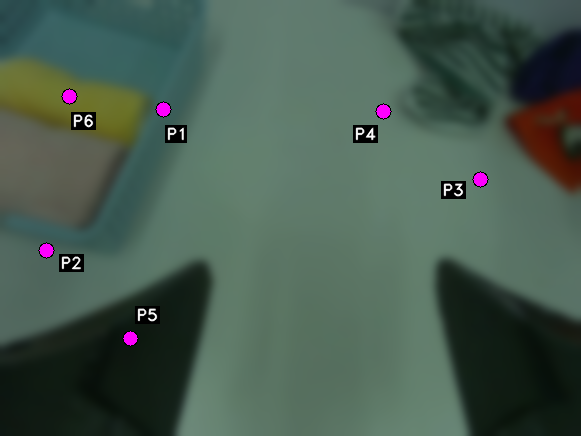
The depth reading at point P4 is 51 centimetres.
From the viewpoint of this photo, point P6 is 39 centimetres away.
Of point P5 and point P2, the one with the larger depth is point P2.
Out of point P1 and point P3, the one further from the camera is point P3.
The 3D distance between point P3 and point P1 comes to 39 centimetres.
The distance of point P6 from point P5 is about 37 centimetres.
